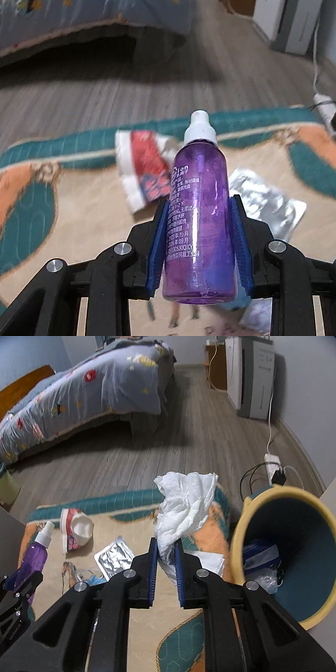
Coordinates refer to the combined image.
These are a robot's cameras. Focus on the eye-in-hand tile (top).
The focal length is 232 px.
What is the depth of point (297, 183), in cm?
26.8
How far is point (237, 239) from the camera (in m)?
0.090
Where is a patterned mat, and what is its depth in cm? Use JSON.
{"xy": [82, 218], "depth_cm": 22.0}
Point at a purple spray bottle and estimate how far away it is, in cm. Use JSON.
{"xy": [200, 200], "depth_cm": 10.4}
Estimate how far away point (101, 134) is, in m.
0.285
